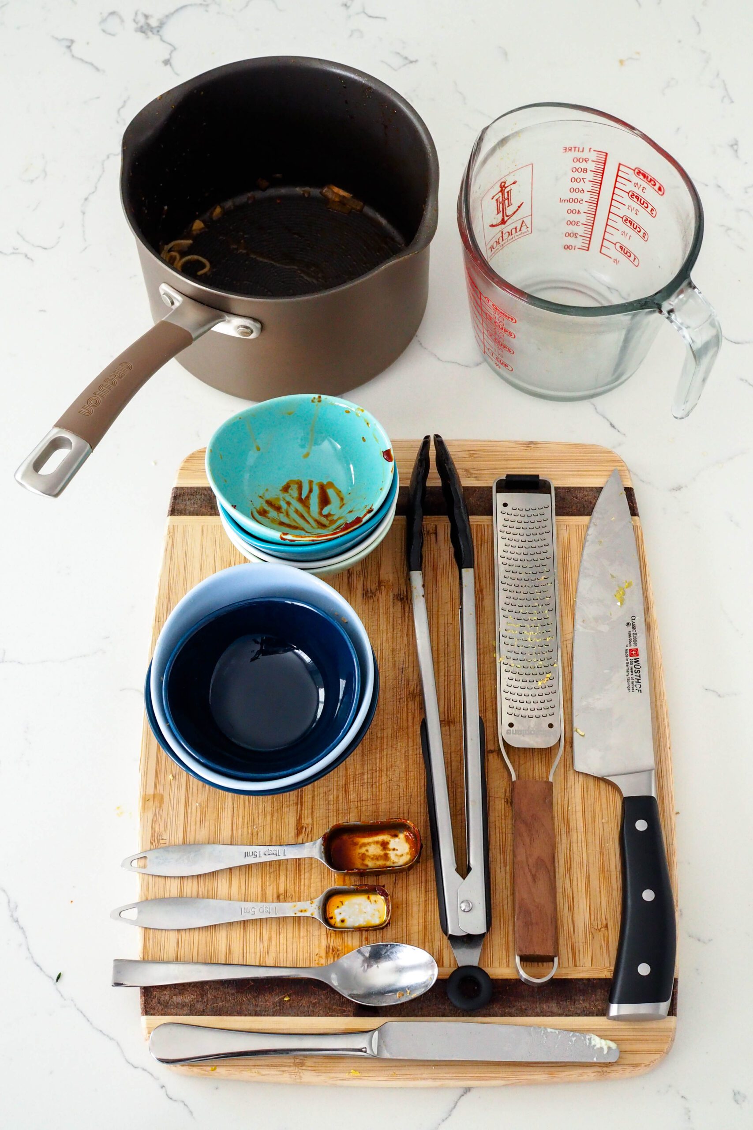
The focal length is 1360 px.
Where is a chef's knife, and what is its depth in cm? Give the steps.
Position in the image: (622, 751)
Opposite edges: (608, 480), (649, 1018)
Span in the image = √((649 - 608)² + (1018 - 480)²) = 540 px
Physical span ≈ 31.7 cm
Distance = focal length · physical span / span in the image = 1360 · 31.7 / 540 = 79.8 cm
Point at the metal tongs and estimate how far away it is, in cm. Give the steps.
Position in the image: (451, 883)
Opposite edges: (437, 435), (469, 1009)
Span in the image = √((469 - 437)² + (1009 - 435)²) = 575 px
Physical span ≈ 32.5 cm
Distance = focal length · physical span / span in the image = 1360 · 32.5 / 575 = 76.9 cm
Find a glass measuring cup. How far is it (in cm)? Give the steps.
Position in the image: (582, 254)
Opposite edges: (525, 107), (676, 417)
Span in the image = √((676 - 525)² + (417 - 107)²) = 345 px
Physical span ≈ 22.3 cm
Distance = focal length · physical span / span in the image = 1360 · 22.3 / 345 = 87.9 cm
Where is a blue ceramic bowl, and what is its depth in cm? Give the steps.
Position in the image: (231, 783)
Opposite edges: (166, 751), (360, 743)
Span in the image = √((360 - 166)² + (751 - 743)²) = 194 px
Physical span ≈ 10.4 cm
Distance = focal length · physical span / span in the image = 1360 · 10.4 / 194 = 72.9 cm
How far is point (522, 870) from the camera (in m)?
0.781
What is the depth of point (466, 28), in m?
1.026
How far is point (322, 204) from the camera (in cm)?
95.0
